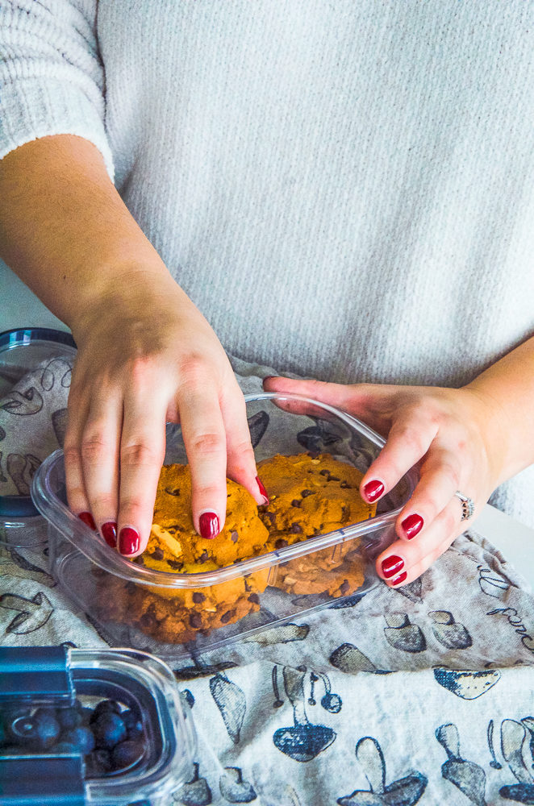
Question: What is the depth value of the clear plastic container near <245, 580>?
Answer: Roughly 47.7 centimetres from the viewpoint.

